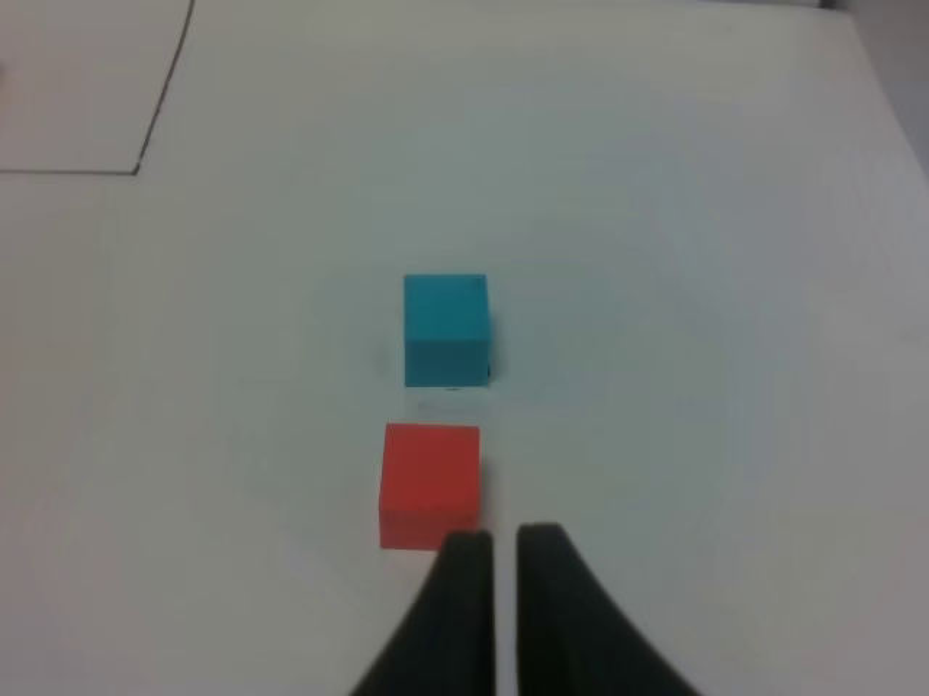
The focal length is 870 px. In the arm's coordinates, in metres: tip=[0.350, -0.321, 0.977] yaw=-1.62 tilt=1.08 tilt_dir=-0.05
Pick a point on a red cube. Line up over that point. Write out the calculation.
Red cube: at (430, 486)
Spot straight below the gripper: below the picture
Gap right in the picture ~ -0.017 m
Gap up in the picture ~ 0.135 m
Picture right, in the arm's axes = (cos(yaw), sin(yaw)) = (cos(-1.62), sin(-1.62)) = (-0.049, -0.999)
Picture up, in the arm's axes = (-sin(yaw), cos(yaw)) = (0.999, -0.049)
Move = gap right * picture right + gap up * picture up = -0.017 * (-0.049, -0.999) + 0.135 * (0.999, -0.049) = (0.136, 0.010) m
Target = tip + move = (0.350, -0.321) + (0.136, 0.010) = (0.486, -0.311) m
Distance to move = sqrt(0.136**2 + 0.010**2) = 0.136 m
Already lined up (within 0.02 m)? 0.136 >= 0.02, so no
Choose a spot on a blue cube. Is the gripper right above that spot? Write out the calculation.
Blue cube: at (444, 329)
Spot straight below the gripper: below the picture
Gap right in the picture ~ -0.011 m
Gap up in the picture ~ 0.219 m
Picture right, in the arm's axes = (cos(yaw), sin(yaw)) = (cos(-1.62), sin(-1.62)) = (-0.049, -0.999)
Picture up, in the arm's axes = (-sin(yaw), cos(yaw)) = (0.999, -0.049)
Move = gap right * picture right + gap up * picture up = -0.011 * (-0.049, -0.999) + 0.219 * (0.999, -0.049) = (0.219, 0.000) m
Target = tip + move = (0.350, -0.321) + (0.219, 0.000) = (0.569, -0.321) m
Distance to move = sqrt(0.219**2 + 0.000**2) = 0.219 m
Lined up (within 0.02 m)? 0.219 >= 0.02, so no
